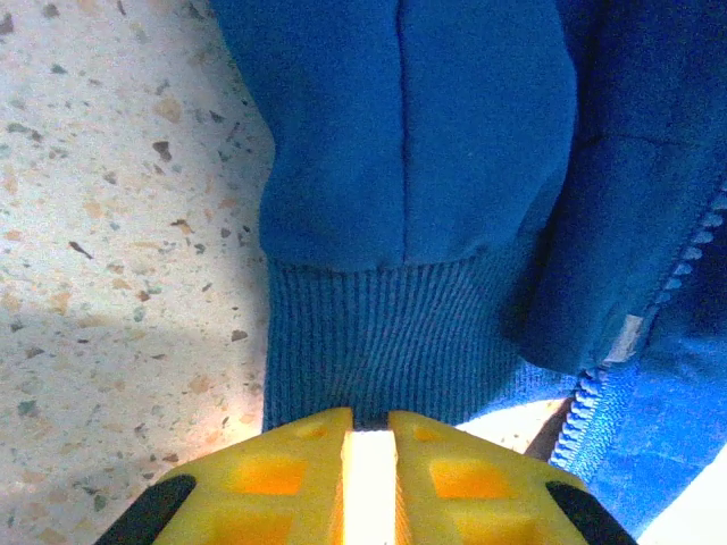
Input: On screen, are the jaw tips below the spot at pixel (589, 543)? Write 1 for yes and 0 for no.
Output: 0
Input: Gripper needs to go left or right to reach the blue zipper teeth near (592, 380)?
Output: right
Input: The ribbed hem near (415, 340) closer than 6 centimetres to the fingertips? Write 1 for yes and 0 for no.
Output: 1
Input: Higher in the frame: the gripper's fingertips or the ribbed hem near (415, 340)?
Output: the ribbed hem near (415, 340)
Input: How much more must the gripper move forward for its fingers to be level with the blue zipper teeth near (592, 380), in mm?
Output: 12
